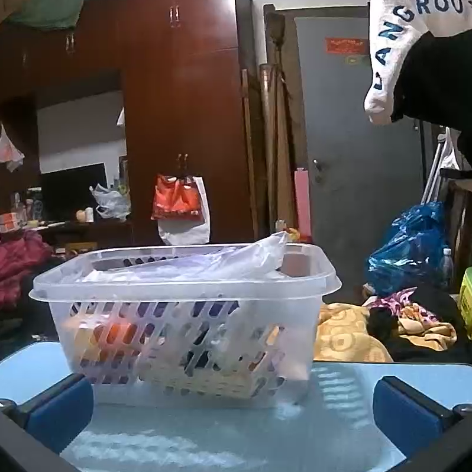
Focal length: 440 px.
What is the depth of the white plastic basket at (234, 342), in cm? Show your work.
Physical size ≈ 24.0 cm
Opposite edges: (56, 328), (316, 324)
Apparent size = √((316 − 56)² + (328 − 324)²) = 260 px
Depth = focal length × physical size ÷ apparent size = 440 × 24.0 ÷ 260 = 40.6 cm
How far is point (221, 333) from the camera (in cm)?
38.2
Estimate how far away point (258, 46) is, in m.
2.783
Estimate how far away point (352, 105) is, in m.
2.563
